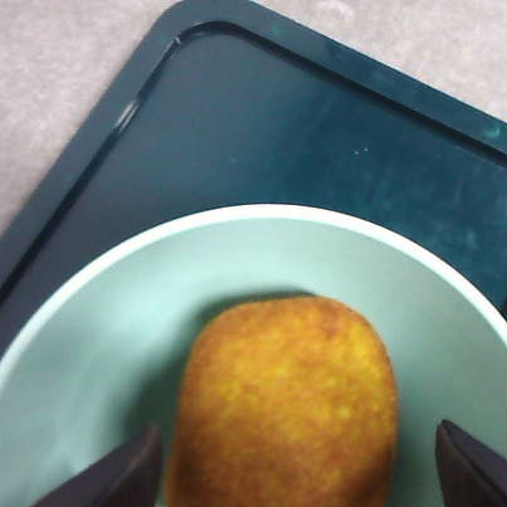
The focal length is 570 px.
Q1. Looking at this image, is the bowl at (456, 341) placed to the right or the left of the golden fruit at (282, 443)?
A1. right

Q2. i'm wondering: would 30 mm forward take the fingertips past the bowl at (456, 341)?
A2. yes

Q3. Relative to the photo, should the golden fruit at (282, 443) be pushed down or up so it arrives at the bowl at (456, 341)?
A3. up

